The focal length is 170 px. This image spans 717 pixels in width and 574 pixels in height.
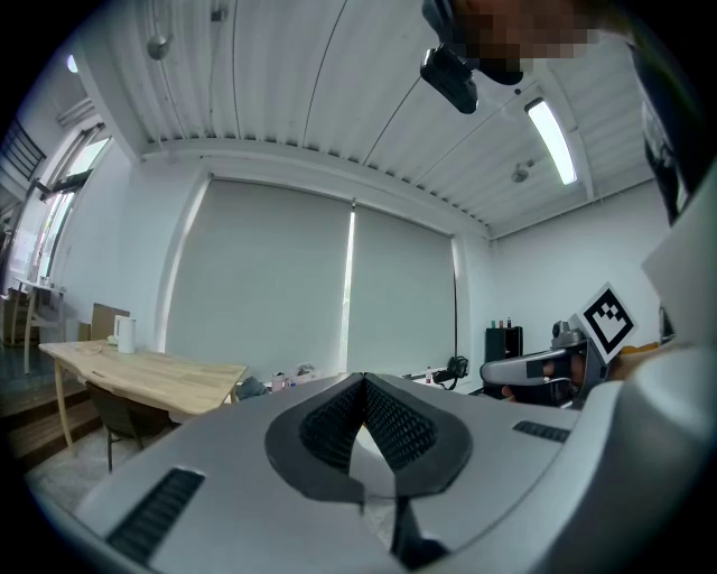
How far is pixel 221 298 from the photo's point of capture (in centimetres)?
130.9

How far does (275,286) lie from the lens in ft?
5.02

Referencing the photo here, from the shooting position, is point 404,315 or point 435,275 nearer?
point 404,315

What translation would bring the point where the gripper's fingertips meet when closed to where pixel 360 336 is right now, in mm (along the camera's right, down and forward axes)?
(-37, 449, 1645)

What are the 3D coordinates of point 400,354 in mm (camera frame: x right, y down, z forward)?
(450, 780, 1919)

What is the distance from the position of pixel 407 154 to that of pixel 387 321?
6.453 feet

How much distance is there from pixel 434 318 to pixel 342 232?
166.0 cm

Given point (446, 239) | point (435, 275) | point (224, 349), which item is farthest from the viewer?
point (446, 239)

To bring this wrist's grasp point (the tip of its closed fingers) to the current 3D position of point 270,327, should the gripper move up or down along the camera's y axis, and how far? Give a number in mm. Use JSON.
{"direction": "down", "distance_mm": 309}

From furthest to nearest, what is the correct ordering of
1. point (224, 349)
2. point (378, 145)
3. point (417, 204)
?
point (417, 204)
point (378, 145)
point (224, 349)

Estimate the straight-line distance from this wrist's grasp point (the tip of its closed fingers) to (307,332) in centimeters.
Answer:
162.8

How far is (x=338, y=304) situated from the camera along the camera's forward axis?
1.77 m

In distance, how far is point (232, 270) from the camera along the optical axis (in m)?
1.38

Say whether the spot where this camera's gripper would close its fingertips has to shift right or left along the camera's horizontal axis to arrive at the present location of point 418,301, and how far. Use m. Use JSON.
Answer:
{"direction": "right", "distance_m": 0.719}

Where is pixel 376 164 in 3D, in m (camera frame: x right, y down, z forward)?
(0.172, -1.540, 1.781)

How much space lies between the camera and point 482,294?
7.886 feet

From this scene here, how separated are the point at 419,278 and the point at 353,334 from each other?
1.17m

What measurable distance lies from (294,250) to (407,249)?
4.687 feet

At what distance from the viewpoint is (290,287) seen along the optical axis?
1.59 meters

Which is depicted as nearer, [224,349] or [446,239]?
[224,349]

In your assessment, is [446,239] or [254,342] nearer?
[254,342]

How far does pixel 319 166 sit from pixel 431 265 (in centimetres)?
194.8

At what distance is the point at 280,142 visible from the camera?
1424 millimetres

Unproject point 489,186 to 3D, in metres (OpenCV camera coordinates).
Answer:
(1.768, -1.449, 1.817)

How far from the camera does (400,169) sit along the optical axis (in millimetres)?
1848

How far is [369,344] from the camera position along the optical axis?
1.78 metres

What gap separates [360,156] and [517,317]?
339.5 centimetres
